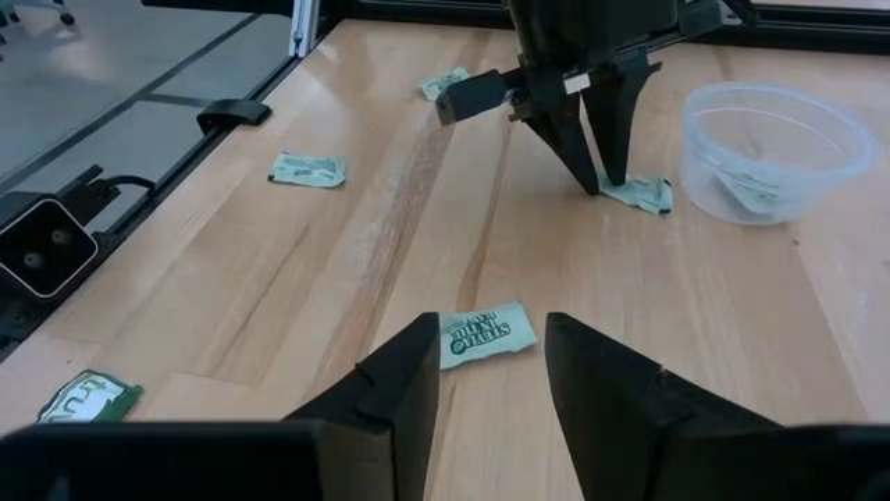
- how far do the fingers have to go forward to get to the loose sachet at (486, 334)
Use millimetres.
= 108
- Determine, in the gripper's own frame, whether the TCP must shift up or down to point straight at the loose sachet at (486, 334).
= down
